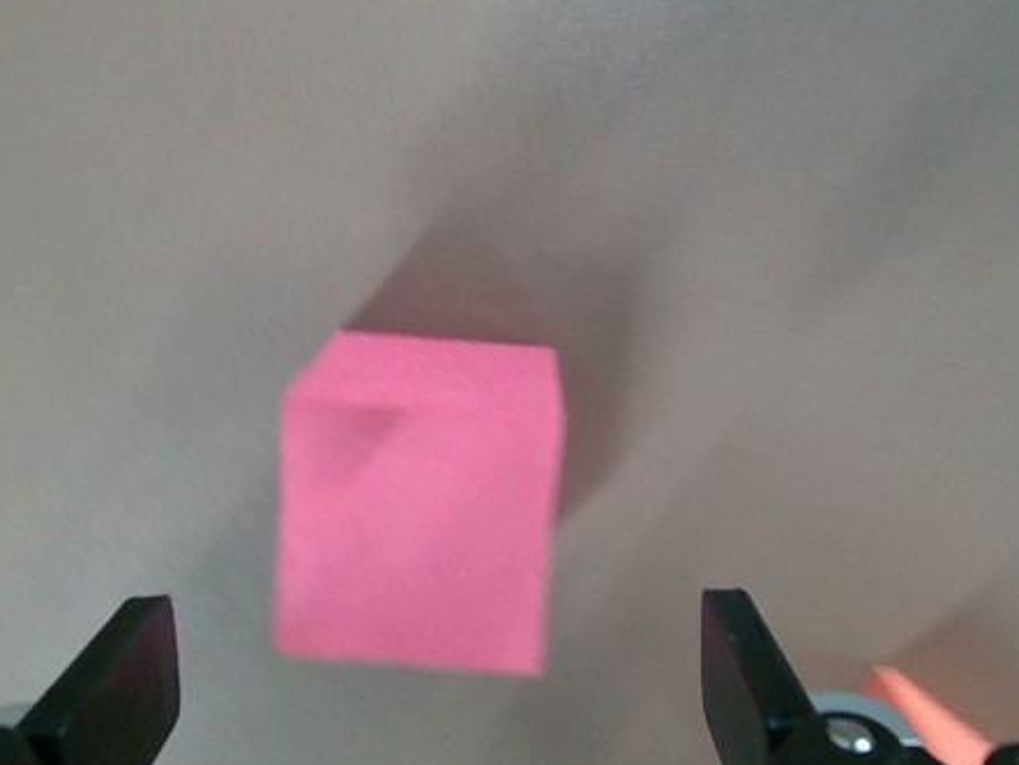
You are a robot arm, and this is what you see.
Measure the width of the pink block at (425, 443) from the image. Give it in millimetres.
57 mm
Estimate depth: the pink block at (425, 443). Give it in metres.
0.184 m
